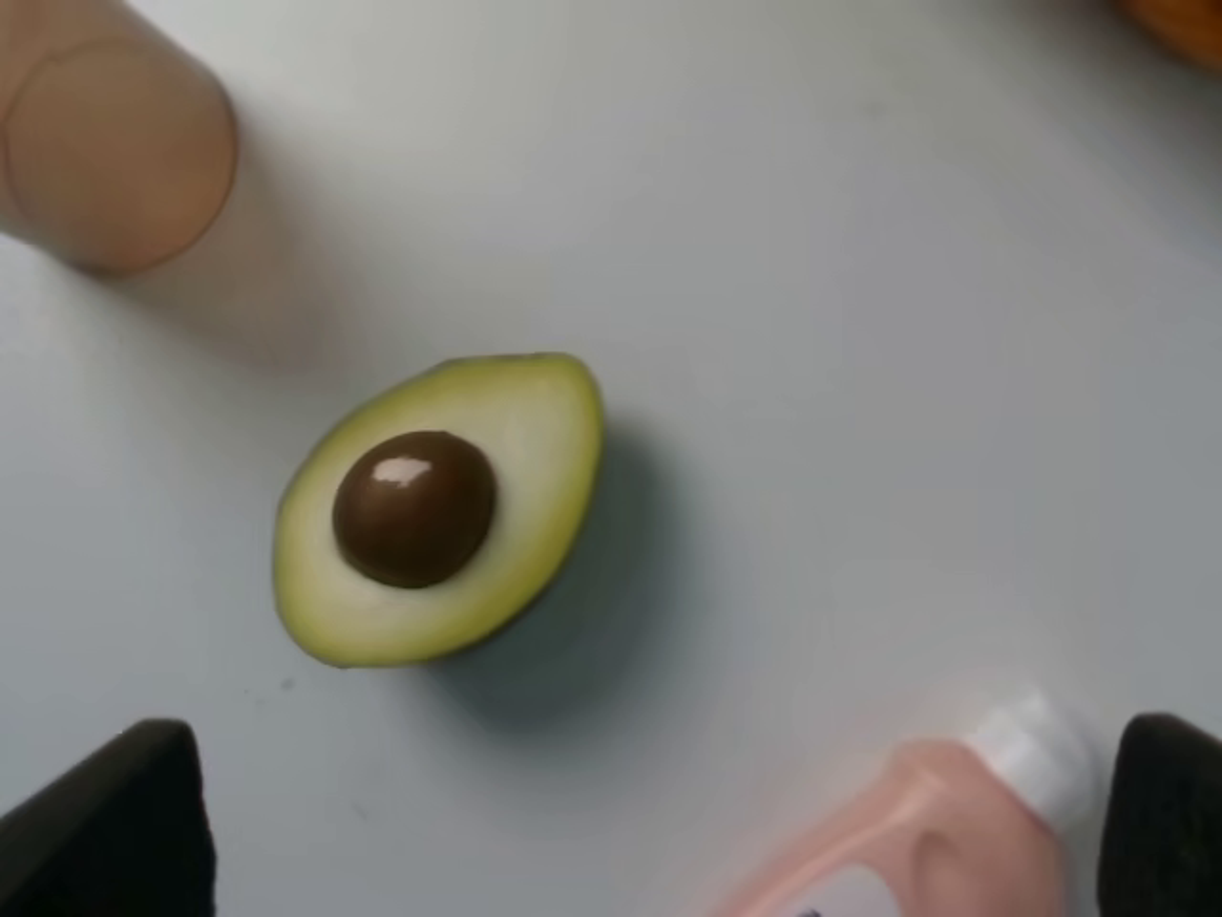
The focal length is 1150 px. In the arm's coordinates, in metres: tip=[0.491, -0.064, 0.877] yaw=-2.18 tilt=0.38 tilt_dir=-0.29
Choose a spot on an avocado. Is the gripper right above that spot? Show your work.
Avocado: at (438, 507)
Going straight down, the gripper lands at: (709, 570)
Error right in the picture ≈ -0.054 m
Error up in the picture ≈ 0.018 m
Picture right, in the arm's axes = (cos(yaw), sin(yaw)) = (cos(-2.18), sin(-2.18)) = (-0.572, -0.820)
Picture up, in the arm's axes = (-sin(yaw), cos(yaw)) = (0.820, -0.572)
Move = error right × picture right + error up × picture up = -0.054 × (-0.572, -0.820) + 0.018 × (0.820, -0.572) = (0.046, 0.034) m
New position = tip + move = (0.491, -0.064) + (0.046, 0.034) = (0.537, -0.030) m
Distance to move = √(0.046² + 0.034²) = 0.057 m
Lined up (within 0.02 m)? 0.057 ≥ 0.02, so no
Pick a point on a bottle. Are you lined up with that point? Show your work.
Bottle: at (919, 841)
Going straight down, the gripper lands at: (709, 570)
Error right in the picture ≈ 0.044 m
Error up in the picture ≈ -0.053 m
Picture right, in the arm's axes = (cos(yaw), sin(yaw)) = (cos(-2.18), sin(-2.18)) = (-0.572, -0.820)
Picture up, in the arm's axes = (-sin(yaw), cos(yaw)) = (0.820, -0.572)
Move = error right × picture right + error up × picture up = 0.044 × (-0.572, -0.820) + (-0.053) × (0.820, -0.572) = (-0.069, -0.006) m
New position = tip + move = (0.491, -0.064) + (-0.069, -0.006) = (0.422, -0.070) m
Distance to move = √((-0.069)² + (-0.006)²) = 0.069 m
Lined up (within 0.02 m)? 0.069 ≥ 0.02, so no
